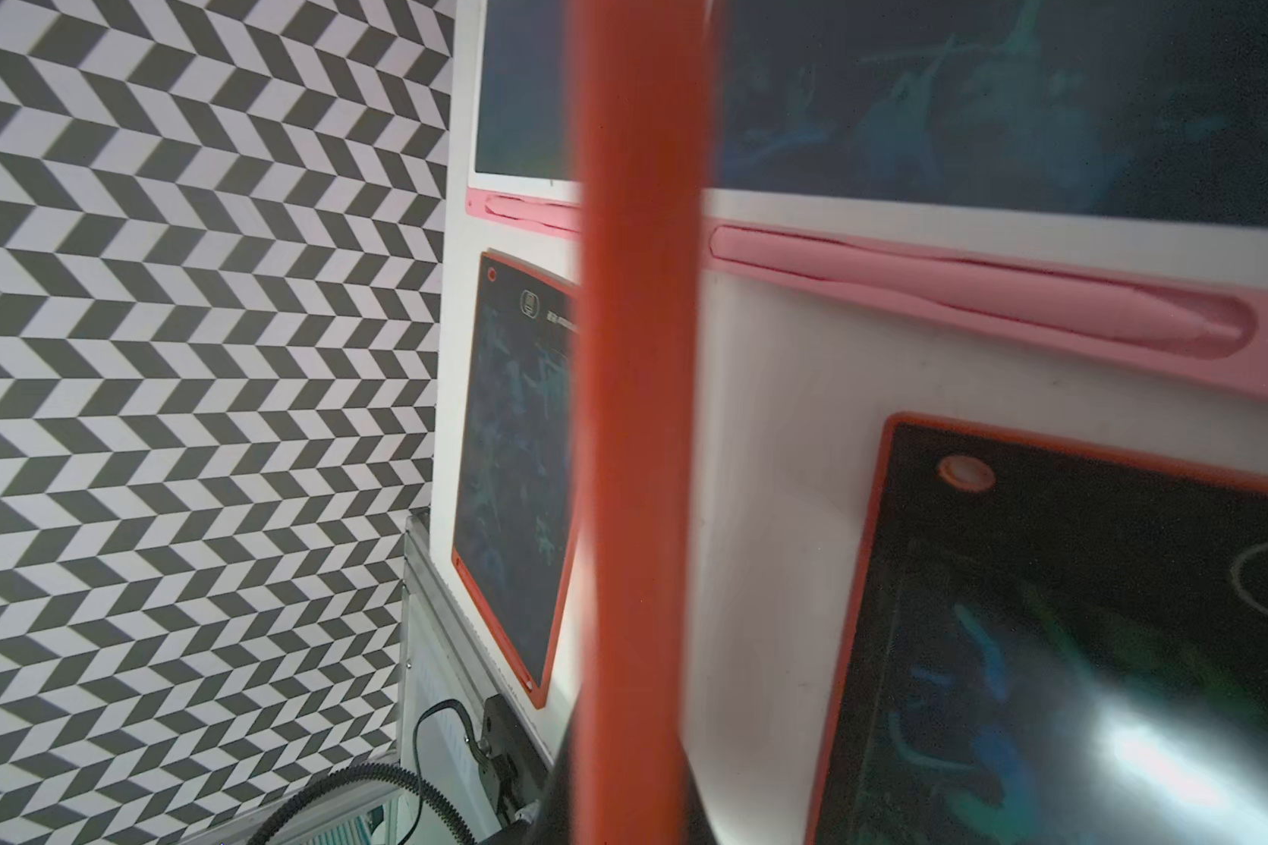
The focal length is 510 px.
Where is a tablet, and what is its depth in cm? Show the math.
Pixel: (512, 508)
Edges: (504, 657), (534, 268)
Apparent size = √((534 - 504)² + (657 - 268)²) = 390 px
Physical size ≈ 21.4 cm
Distance = focal length · physical size / apparent size = 510 · 21.4 / 390 = 28.0 cm
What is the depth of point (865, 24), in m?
0.127
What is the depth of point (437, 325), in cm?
45.1
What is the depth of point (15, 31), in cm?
27.0
